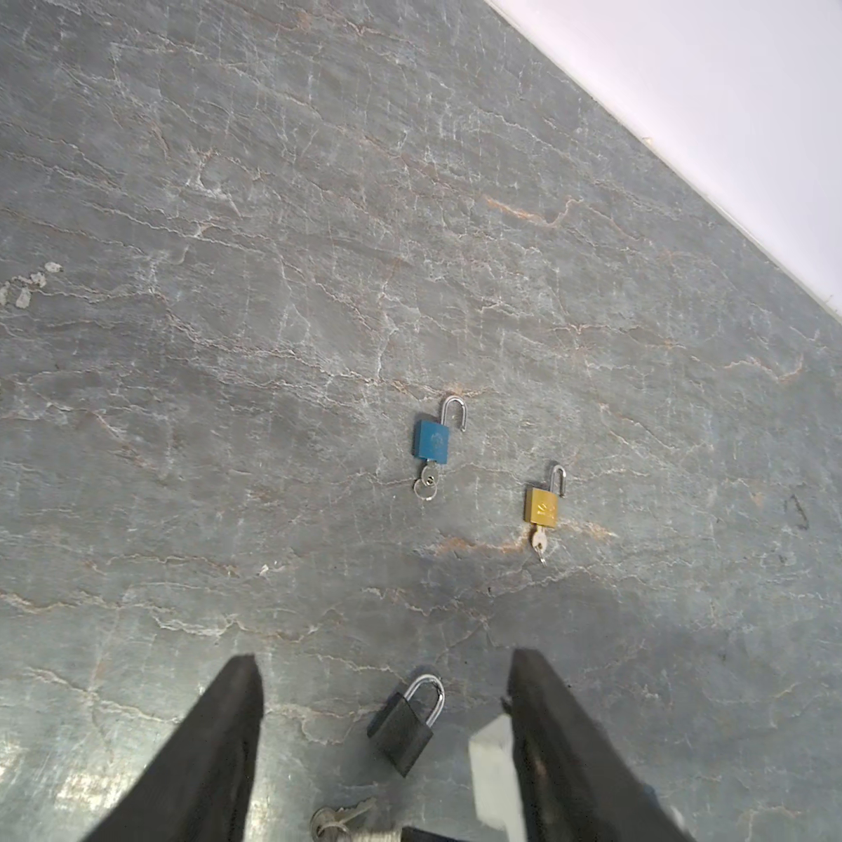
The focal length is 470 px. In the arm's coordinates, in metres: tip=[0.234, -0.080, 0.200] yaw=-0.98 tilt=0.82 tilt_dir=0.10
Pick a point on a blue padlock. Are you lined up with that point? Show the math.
Blue padlock: pixel (432, 439)
Where the gripper would land, going straight down: (216, 594)
Gap right in the image ≈ 0.133 m
Gap up in the image ≈ 0.088 m
Image right, in the arm's axes = (cos(yaw), sin(yaw)) = (cos(-0.98), sin(-0.98)) = (0.557, -0.830)
Image up, in the arm's axes = (-sin(yaw), cos(yaw)) = (0.830, 0.557)
Move = gap right × image right + gap up × image up = 0.133 × (0.557, -0.830) + 0.088 × (0.830, 0.557) = (0.147, -0.061) m
New position = tip + move = (0.234, -0.080) + (0.147, -0.061) = (0.381, -0.141) m
Length of the move = √(0.147² + (-0.061)²) = 0.159 m
Lined up (within 0.02 m)? 0.159 ≥ 0.02, so no
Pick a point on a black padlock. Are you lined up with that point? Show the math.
Black padlock: pixel (405, 725)
Where the gripper would land, going straight down: (216, 594)
Gap right in the image ≈ 0.111 m
Gap up in the image ≈ -0.073 m
Image right, in the arm's axes = (cos(yaw), sin(yaw)) = (cos(-0.98), sin(-0.98)) = (0.557, -0.830)
Image up, in the arm's axes = (-sin(yaw), cos(yaw)) = (0.830, 0.557)
Move = gap right × image right + gap up × image up = 0.111 × (0.557, -0.830) + (-0.073) × (0.830, 0.557) = (0.001, -0.133) m
New position = tip + move = (0.234, -0.080) + (0.001, -0.133) = (0.235, -0.213) m
Length of the move = √(0.001² + (-0.133)²) = 0.133 m
Lined up (within 0.02 m)? 0.133 ≥ 0.02, so no
